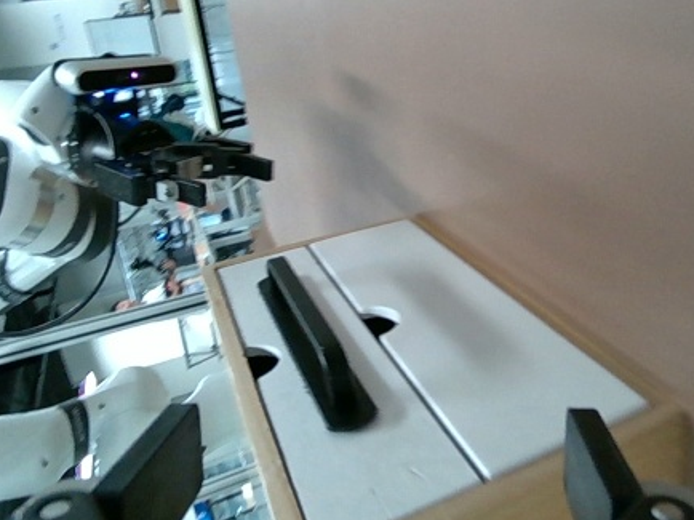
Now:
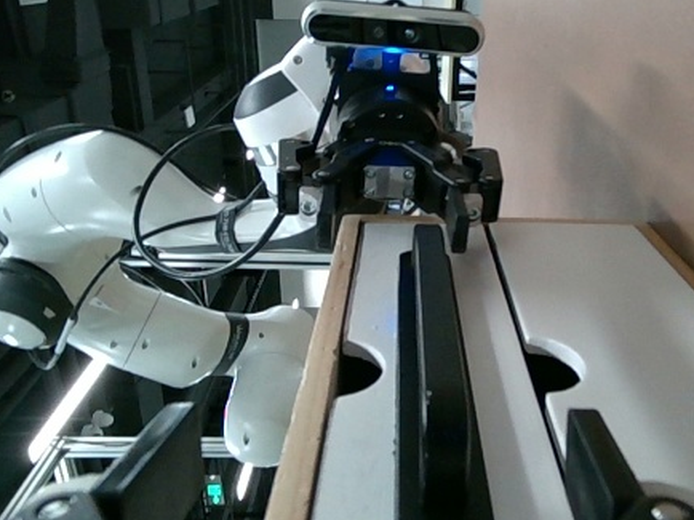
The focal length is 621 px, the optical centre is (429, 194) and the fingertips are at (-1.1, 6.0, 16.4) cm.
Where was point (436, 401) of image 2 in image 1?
[328, 349]
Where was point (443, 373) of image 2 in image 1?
[325, 336]
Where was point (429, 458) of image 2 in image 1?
[332, 378]
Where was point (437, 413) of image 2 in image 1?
[330, 355]
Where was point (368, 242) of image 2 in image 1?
[228, 281]
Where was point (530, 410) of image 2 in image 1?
[374, 347]
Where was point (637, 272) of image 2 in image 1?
[416, 251]
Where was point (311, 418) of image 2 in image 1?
[249, 392]
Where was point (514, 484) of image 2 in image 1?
[376, 383]
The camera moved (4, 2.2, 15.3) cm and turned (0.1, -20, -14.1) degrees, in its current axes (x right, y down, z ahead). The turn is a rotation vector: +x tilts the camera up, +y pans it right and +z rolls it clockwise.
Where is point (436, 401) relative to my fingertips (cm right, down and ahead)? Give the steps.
In image 1: (328, 349)
Lens distortion: small
With the camera's turn undone = (328, 349) rotated by (-0.1, 20, 14.1) degrees = (510, 347)
Shift in x = 510 - 436 = 74 px
Pixels from centre = 510 - 429 = 81 px
Depth = (focal length × move right - pixels from centre × move ahead) / shift = (621 × 4 - 81 × 15.3) / 74 = (2484 - 1239.3) / 74 = 1244.7 / 74 = 16.8 cm
Right of the camera = (x - centre x) × depth / focal length = (436 - 429) × 16.8 / 621 = 0.2 cm
Down from the camera = (y - centre y) × depth / focal length = (401 - 194) × 16.8 / 621 = 5.6 cm
From the fingertips = (right, down, depth) - fingertips = (0.2, 5.6, 16.8) - (-1.1, 6.0, 16.4) = (1.3, -0.4, 0.4) cm
Between the fingers? yes
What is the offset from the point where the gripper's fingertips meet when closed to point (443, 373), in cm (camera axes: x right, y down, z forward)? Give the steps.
In image 1: (325, 336)
Lens distortion: small
With the camera's turn undone = (325, 336) rotated by (-0.1, 20, 14.1) degrees = (510, 333)
Shift in x = 510 - 443 = 67 px
Pixels from centre = 510 - 429 = 81 px
Depth = (focal length × move right - pixels from centre × move ahead) / shift = (621 × 4 - 81 × 15.3) / 67 = (2484 - 1239.3) / 67 = 1244.7 / 67 = 18.6 cm
Right of the camera = (x - centre x) × depth / focal length = (443 - 429) × 18.6 / 621 = 0.4 cm
Down from the camera = (y - centre y) × depth / focal length = (373 - 194) × 18.6 / 621 = 5.4 cm
From the fingertips = (right, down, depth) - fingertips = (0.4, 5.4, 18.6) - (-1.1, 6.0, 16.4) = (1.5, -0.6, 2.2) cm
Between the fingers? no
